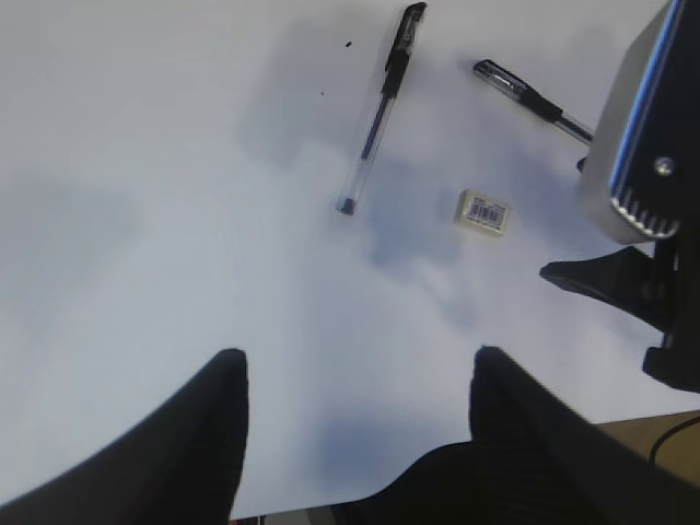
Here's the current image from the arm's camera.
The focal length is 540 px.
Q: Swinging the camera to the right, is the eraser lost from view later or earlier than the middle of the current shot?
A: later
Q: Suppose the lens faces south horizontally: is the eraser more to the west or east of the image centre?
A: west
